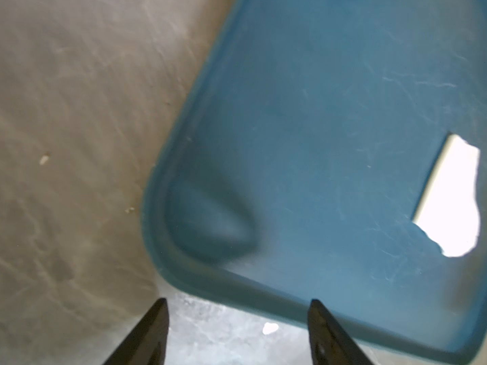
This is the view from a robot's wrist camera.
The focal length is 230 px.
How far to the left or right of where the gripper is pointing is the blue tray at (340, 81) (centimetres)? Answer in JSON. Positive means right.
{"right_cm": 5.7}
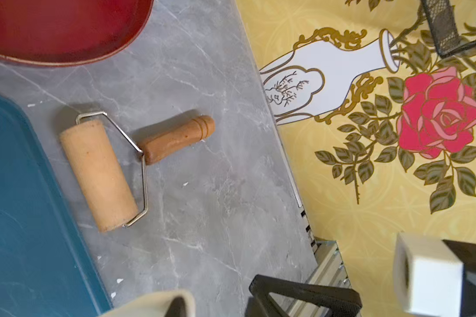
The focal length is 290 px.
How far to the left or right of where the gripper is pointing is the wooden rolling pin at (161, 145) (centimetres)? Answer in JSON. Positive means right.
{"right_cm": -5.6}
